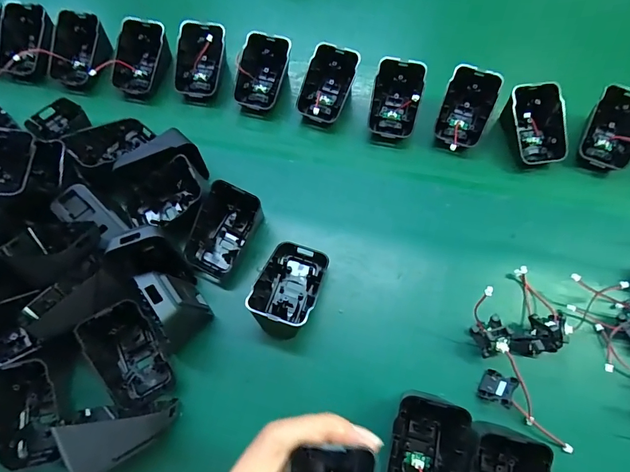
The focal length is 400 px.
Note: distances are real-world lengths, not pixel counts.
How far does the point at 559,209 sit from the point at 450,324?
14.9 cm

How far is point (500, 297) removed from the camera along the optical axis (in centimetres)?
31.3

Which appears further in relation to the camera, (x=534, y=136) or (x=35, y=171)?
(x=534, y=136)

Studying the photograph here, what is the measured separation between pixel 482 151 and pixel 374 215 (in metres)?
0.129

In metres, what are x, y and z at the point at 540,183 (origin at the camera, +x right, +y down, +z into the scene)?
(0.201, -0.047, 0.356)

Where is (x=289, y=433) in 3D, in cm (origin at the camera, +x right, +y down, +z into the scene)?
(-1.3, 9.7, 19.6)

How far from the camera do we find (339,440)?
195 mm

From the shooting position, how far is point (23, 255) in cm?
28.9

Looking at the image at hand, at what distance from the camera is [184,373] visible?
291 mm

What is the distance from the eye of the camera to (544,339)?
10.89 inches

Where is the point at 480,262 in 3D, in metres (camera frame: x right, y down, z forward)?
(0.134, 0.021, 0.323)

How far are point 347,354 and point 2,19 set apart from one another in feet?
1.493

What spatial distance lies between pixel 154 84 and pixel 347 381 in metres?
0.325

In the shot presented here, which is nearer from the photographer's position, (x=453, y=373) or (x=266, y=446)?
(x=266, y=446)

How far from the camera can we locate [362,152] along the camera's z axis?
1.244 ft

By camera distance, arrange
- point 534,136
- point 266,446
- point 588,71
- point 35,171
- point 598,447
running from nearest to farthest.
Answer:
point 266,446 < point 598,447 < point 35,171 < point 534,136 < point 588,71

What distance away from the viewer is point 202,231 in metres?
0.314

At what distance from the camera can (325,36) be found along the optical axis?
0.883 metres

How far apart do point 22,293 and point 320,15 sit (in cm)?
78.4

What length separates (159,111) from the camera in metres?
0.388

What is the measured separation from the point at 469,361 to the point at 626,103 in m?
0.271

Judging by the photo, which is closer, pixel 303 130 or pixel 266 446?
pixel 266 446

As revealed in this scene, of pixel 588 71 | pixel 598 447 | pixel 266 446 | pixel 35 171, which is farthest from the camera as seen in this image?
pixel 588 71
